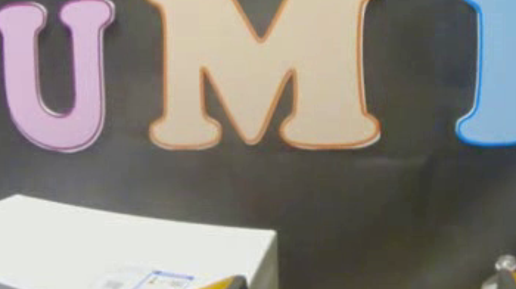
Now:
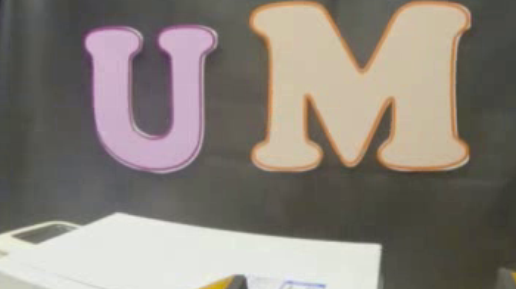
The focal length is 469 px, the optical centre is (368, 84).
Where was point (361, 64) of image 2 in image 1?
[260, 32]
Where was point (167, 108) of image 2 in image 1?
[70, 84]
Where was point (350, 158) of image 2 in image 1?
[250, 135]
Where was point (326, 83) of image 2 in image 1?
[223, 54]
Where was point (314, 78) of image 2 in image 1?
[210, 49]
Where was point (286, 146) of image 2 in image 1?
[184, 123]
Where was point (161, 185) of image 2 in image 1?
[68, 166]
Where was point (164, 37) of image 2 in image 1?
[65, 11]
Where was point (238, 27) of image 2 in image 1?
out of view
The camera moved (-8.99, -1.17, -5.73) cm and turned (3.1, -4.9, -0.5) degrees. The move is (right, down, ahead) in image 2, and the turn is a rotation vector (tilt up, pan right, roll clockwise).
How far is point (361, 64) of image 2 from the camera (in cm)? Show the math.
Match in image 1: (260, 32)
Lens distortion: too large to triangulate
Depth by eye ≈ 74.9 cm
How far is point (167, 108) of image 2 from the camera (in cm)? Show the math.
Match in image 1: (70, 84)
Lens distortion: too large to triangulate
Depth by eye ≈ 77.6 cm
